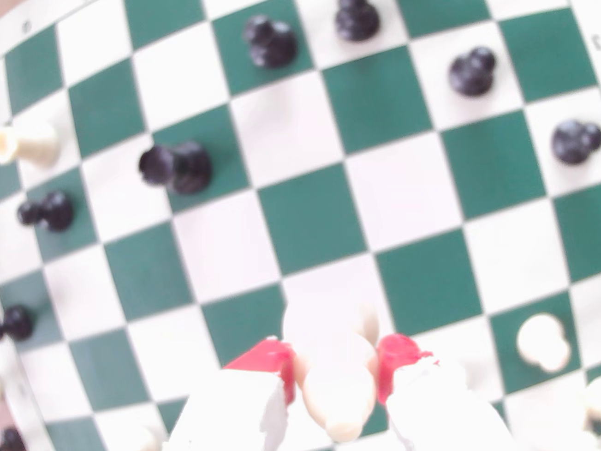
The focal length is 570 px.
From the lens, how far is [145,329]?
23.7cm

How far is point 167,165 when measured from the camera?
0.197 metres

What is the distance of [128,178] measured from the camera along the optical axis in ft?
0.768

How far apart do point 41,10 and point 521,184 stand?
9.38 inches

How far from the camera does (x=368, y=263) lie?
0.220 m

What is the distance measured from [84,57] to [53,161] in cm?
5.0

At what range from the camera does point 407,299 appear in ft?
0.715

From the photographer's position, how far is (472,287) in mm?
213

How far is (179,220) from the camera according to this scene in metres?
0.231

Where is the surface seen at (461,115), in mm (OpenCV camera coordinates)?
(62, -43, 210)

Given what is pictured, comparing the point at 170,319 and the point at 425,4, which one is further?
the point at 170,319

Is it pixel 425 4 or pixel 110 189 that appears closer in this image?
pixel 425 4

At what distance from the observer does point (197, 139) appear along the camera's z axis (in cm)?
22.8

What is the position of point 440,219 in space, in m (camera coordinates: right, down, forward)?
(0.054, -0.003, 0.214)

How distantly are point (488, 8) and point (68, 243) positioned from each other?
20.9cm

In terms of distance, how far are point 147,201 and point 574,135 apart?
0.174 m

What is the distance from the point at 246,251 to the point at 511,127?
0.381 ft

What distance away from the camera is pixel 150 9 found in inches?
8.96

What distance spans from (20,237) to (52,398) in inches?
3.22

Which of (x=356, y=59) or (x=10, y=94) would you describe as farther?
(x=10, y=94)

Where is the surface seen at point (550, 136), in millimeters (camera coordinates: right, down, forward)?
(98, -36, 204)
